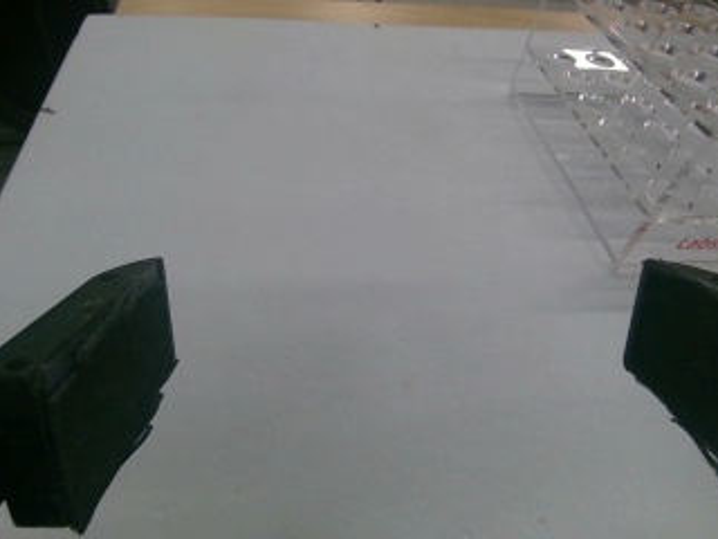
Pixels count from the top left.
Given the point at (54, 171) and the point at (413, 358), return the one farther from the camera. Answer in a sentence.

In terms of distance to the camera, between the point at (54, 171) and the point at (413, 358) the larger belongs to the point at (54, 171).

Given the point at (573, 324) and the point at (14, 481), return the one farther from the camera. Answer in a sentence.

In terms of distance to the camera, between the point at (573, 324) and the point at (14, 481) the larger belongs to the point at (573, 324).

Given the point at (371, 295) and the point at (339, 504), return the one farther from the camera. Answer in a sentence.

In terms of distance to the camera, between the point at (371, 295) and the point at (339, 504) the larger belongs to the point at (371, 295).

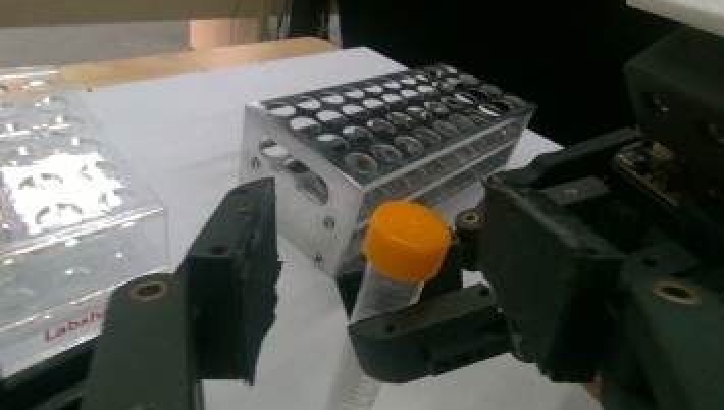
Given the point at (355, 186) and the point at (618, 349), return the one farther from the camera. Answer in a sentence.

In terms of distance to the camera, between the point at (355, 186) and the point at (618, 349) the larger belongs to the point at (355, 186).

Given the point at (374, 298) and the point at (239, 196), return the one farther from the camera. Answer in a sentence.

In terms of distance to the camera, between the point at (374, 298) and the point at (239, 196) the larger belongs to the point at (374, 298).

Given the point at (541, 323) and the point at (445, 125), return the one farther from the camera. Answer in a sentence.

In terms of distance to the camera, between the point at (541, 323) and the point at (445, 125) the larger belongs to the point at (445, 125).

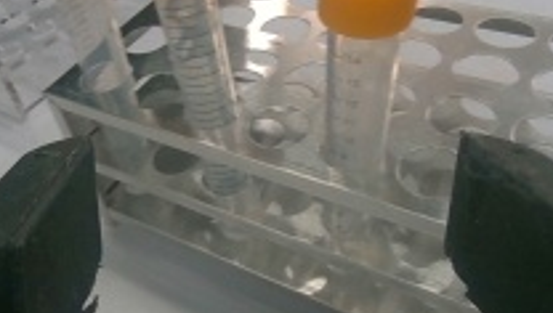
Given the point at (57, 64) and the point at (283, 287), return the one farther from the camera. Answer in a sentence.

In terms of distance to the camera, between the point at (57, 64) and the point at (283, 287) the larger belongs to the point at (57, 64).

Given the point at (27, 253) and the point at (160, 189), return the one farther from the camera. Answer in a sentence.

In terms of distance to the camera, between the point at (27, 253) and the point at (160, 189) the larger belongs to the point at (160, 189).

Given the point at (123, 301) and the point at (200, 64), return the one farther from the camera. Answer in a sentence.

In terms of distance to the camera, between the point at (123, 301) and the point at (200, 64) the larger belongs to the point at (123, 301).

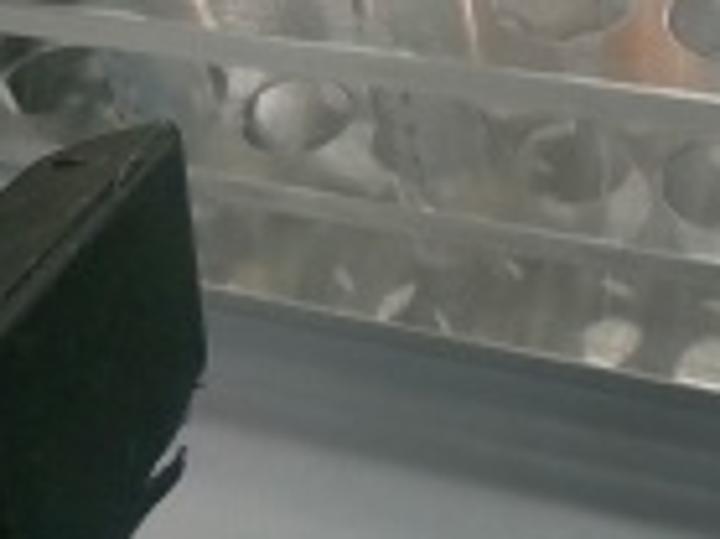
Given the point at (453, 380) and the point at (396, 121), return the one farther from the camera. Answer in a sentence.

In terms of distance to the camera, between the point at (453, 380) and the point at (396, 121) the larger belongs to the point at (453, 380).

Given the point at (448, 111) and the point at (328, 526), return the one farther from the camera. Answer in a sentence.

In terms of distance to the camera, between the point at (448, 111) and the point at (328, 526) the larger belongs to the point at (328, 526).

